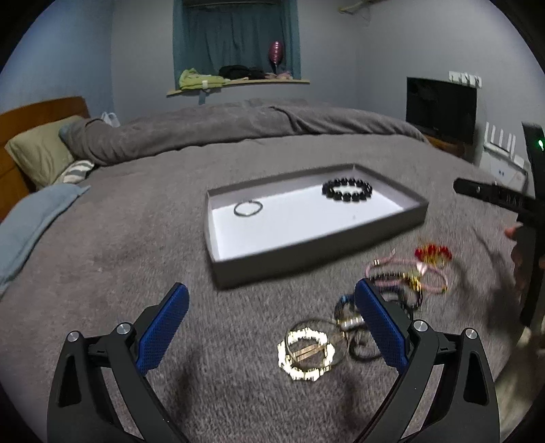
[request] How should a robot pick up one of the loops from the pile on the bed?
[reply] Grip one loop gently by its edge and lift slowly so it doesn't drag the others along.
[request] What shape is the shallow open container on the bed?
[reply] It is rectangular with low sides.
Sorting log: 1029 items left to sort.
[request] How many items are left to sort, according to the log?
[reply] 1029 items
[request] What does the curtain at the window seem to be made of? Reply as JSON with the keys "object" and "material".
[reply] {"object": "curtain", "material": "fabric"}
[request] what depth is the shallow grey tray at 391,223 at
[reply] 22.0 centimeters, roughly.
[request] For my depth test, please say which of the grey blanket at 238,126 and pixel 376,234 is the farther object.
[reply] The grey blanket at 238,126 is deeper.
